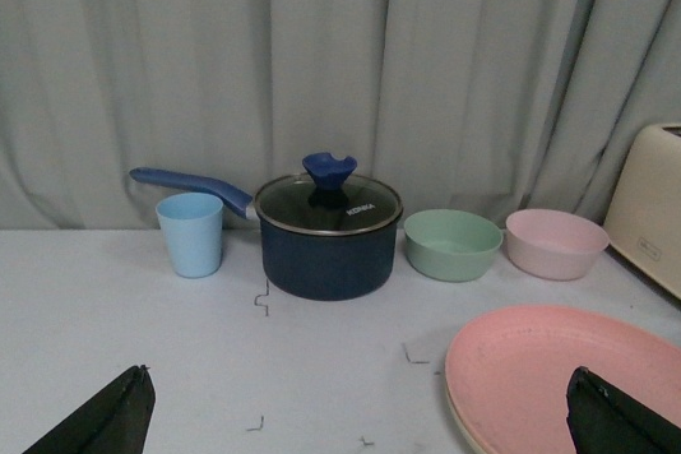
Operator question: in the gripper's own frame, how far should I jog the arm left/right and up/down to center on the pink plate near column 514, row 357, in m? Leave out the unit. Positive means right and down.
0.187, 0.240
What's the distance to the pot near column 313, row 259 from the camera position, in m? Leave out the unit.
0.538
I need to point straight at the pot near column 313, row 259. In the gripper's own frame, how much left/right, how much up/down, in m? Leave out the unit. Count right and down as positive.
0.002, 0.196
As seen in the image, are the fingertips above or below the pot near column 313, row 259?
below
